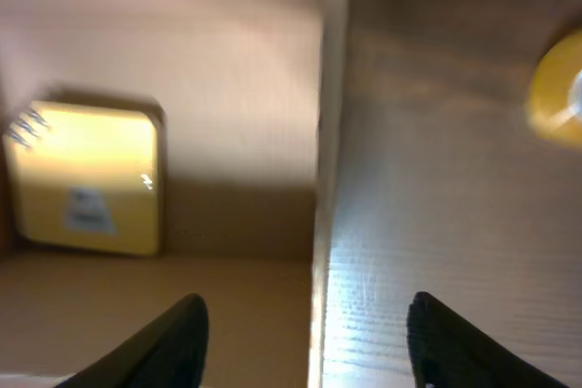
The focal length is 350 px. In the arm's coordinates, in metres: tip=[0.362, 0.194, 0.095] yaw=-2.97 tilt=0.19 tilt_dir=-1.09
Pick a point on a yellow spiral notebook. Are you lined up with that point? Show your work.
Yellow spiral notebook: pixel (81, 149)
Spot straight below the gripper: (315, 206)
Gap right in the image ~ -0.127 m
Gap up in the image ~ 0.032 m
Image right, in the arm's axes = (cos(yaw), sin(yaw)) = (cos(-2.97), sin(-2.97)) = (-0.985, -0.171)
Image up, in the arm's axes = (-sin(yaw), cos(yaw)) = (0.171, -0.985)
Move = gap right * image right + gap up * image up = -0.127 * (-0.985, -0.171) + 0.032 * (0.171, -0.985) = (0.131, -0.010) m
Goal = tip + move = (0.362, 0.194) + (0.131, -0.010) = (0.493, 0.184) m
Length of the move = sqrt(0.131**2 + (-0.010)**2) = 0.131 m
Lined up (within 0.02 m)? 0.131 >= 0.02, so no
